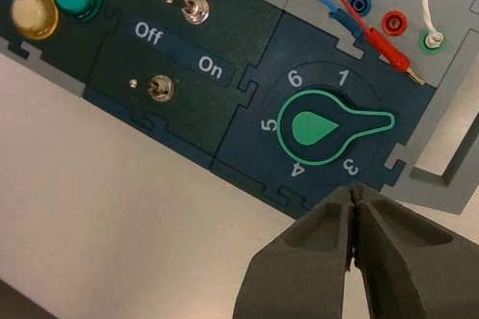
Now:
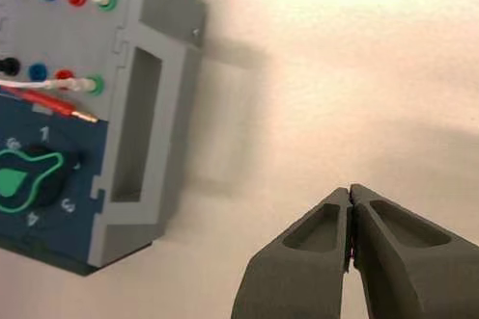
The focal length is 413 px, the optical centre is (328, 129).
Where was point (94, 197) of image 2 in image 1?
[388, 166]
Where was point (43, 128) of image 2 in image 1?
[343, 71]
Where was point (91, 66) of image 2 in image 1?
[433, 18]
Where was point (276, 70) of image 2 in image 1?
out of view
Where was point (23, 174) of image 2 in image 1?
[334, 126]
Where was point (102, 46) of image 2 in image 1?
out of view
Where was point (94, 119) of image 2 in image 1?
[421, 82]
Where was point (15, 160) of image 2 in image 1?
[328, 106]
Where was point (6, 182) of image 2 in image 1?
[307, 128]
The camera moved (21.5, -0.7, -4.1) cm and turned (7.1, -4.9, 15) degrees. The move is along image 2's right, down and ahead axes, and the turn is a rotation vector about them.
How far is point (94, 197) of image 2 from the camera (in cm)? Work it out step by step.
Same point in image 1: (388, 166)
Lens distortion: small
Without the rotation = (388, 166) rotated by (-7.1, 4.9, -15) degrees = (440, 197)
Disparity in x = 440 - 94 = 346 px
Pixels from centre = 440 - 328 = 112 px
Depth = (focal length * move right - pixels from centre * move ahead) / disparity = (413 * 21.5 - 112 * (-4.1)) / 346 = (8879.5 - (-459.2)) / 346 = 9338.7 / 346 = 27.0 cm
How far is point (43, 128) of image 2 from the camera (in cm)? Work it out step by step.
Same point in image 1: (343, 71)
Lens distortion: small
Without the rotation = (343, 71) rotated by (-7.1, 4.9, -15) degrees = (369, 115)
Disparity in x = 369 - 43 = 326 px
Pixels from centre = 369 - 328 = 41 px
Depth = (focal length * move right - pixels from centre * move ahead) / disparity = (413 * 21.5 - 41 * (-4.1)) / 326 = (8879.5 - (-168.1)) / 326 = 9047.6 / 326 = 27.8 cm
